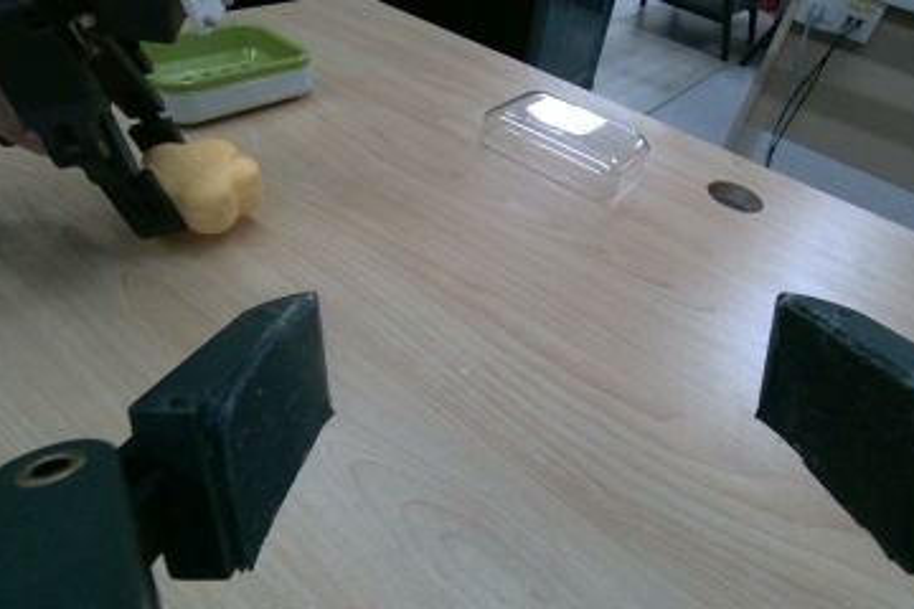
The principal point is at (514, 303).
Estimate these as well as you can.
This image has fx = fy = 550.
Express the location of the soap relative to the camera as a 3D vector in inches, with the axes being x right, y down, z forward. [-6.5, -2.7, 11.7]
